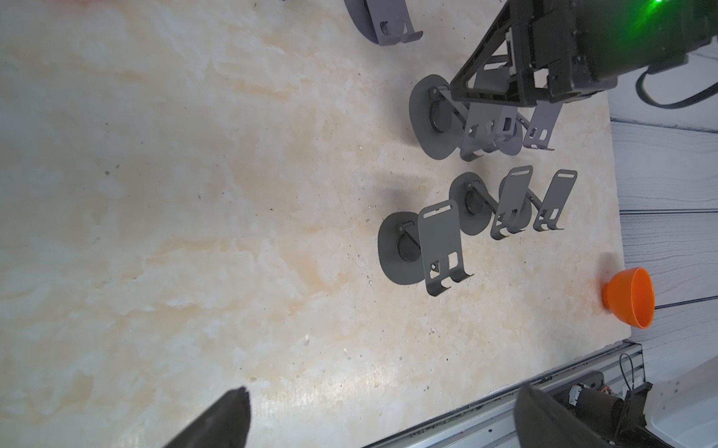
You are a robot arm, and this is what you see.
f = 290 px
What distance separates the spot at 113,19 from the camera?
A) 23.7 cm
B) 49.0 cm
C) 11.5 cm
A
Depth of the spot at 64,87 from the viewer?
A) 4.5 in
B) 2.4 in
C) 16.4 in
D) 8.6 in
D
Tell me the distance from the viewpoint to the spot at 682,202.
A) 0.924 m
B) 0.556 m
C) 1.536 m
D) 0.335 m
B
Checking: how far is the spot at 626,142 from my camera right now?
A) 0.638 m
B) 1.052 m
A
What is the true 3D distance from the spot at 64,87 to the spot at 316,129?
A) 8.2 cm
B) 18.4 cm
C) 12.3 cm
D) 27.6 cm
B
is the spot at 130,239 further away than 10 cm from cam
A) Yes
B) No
A
